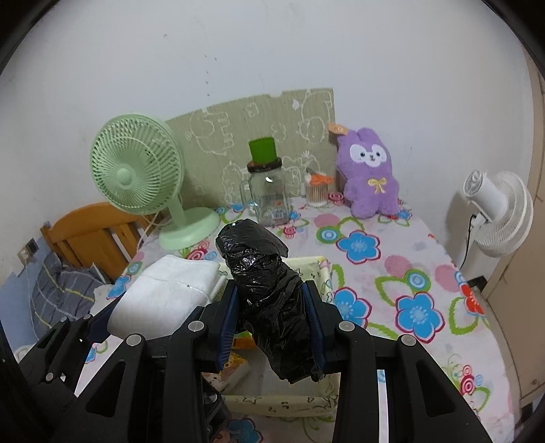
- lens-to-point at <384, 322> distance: 230 millimetres
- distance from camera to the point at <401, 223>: 388 millimetres
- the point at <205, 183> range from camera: 561 millimetres
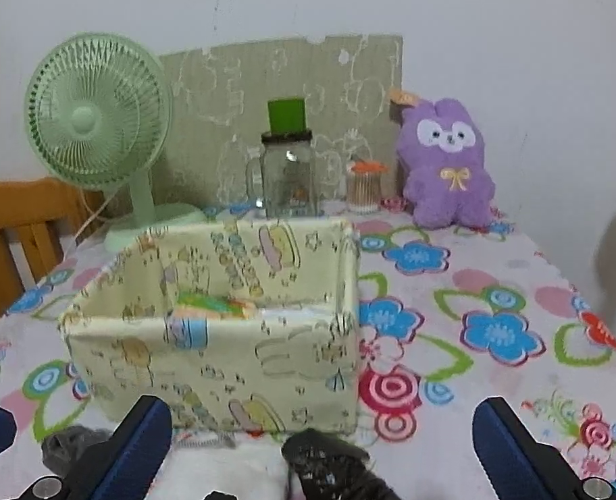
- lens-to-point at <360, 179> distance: 615 millimetres
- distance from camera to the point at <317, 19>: 598 millimetres
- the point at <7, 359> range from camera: 354 millimetres
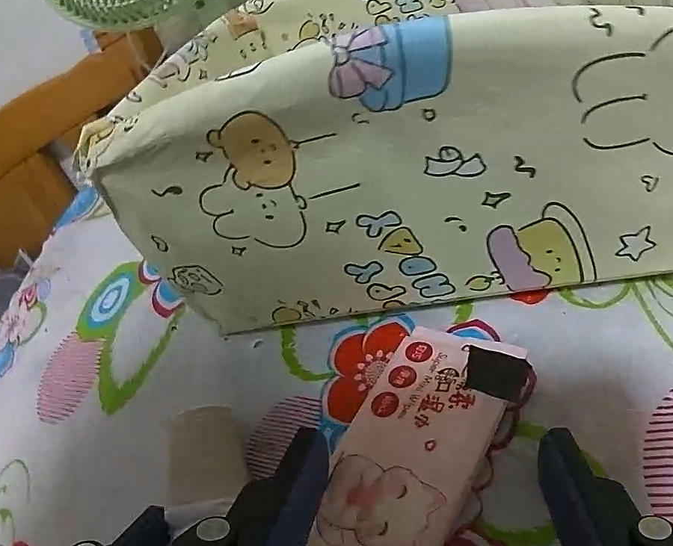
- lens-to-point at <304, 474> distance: 96 millimetres
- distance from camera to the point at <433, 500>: 108 millimetres
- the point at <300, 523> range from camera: 88 millimetres
